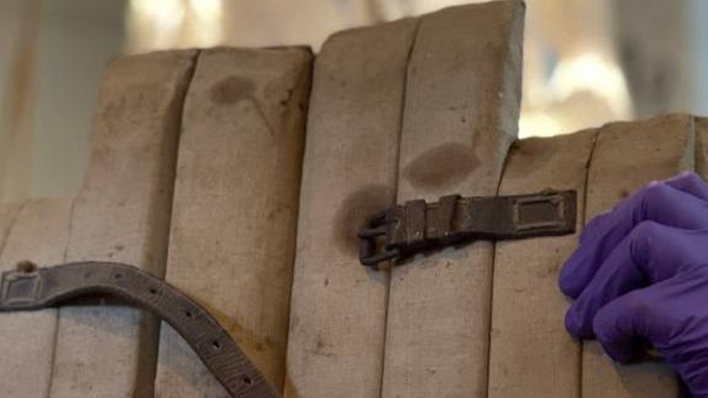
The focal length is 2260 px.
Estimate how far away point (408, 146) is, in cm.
110.1
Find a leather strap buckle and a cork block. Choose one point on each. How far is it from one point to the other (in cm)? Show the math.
Leather strap buckle: at (465, 224), depth ≈ 106.1 cm
Cork block: at (229, 271), depth ≈ 112.0 cm
Gap in the image plane ≈ 11.5 cm
Depth gap = 112.0 − 106.1 = 5.9 cm
Total distance = √(gap in the image plane² + depth gap²) = √(11.5² + 5.9²) = 12.9 cm
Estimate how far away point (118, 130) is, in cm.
117.3
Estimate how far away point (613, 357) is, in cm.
101.5
